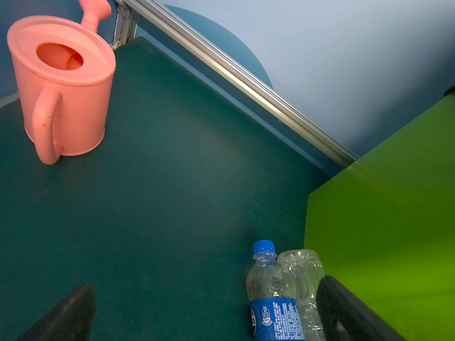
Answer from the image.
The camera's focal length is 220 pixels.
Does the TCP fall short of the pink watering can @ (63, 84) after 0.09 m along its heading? yep
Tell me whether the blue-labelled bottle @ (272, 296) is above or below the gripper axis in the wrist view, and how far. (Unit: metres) Measured in the wrist cam image, the blue-labelled bottle @ (272, 296)'s vertical distance from the end effector's aim line is 0.165 m down.
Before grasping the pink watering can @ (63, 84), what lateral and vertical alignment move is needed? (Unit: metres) In the plane normal to the approach direction, the tool must move to align with the pink watering can @ (63, 84) by 0.128 m to the left and 0.054 m up.
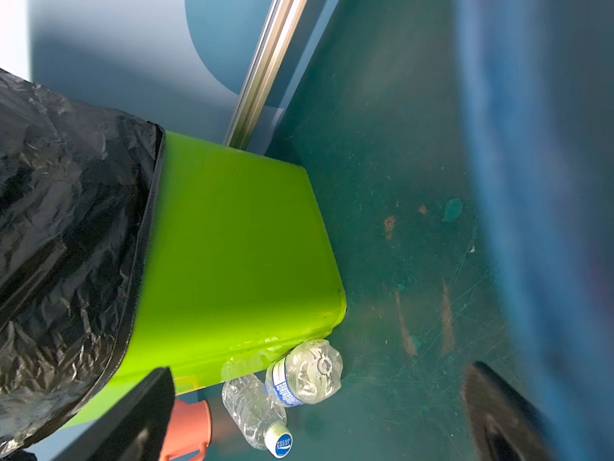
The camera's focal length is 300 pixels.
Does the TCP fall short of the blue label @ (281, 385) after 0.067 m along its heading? yep
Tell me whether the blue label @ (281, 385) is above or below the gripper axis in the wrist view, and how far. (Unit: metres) Measured in the wrist cam image, the blue label @ (281, 385)'s vertical distance from the end effector's aim line is 0.233 m down.
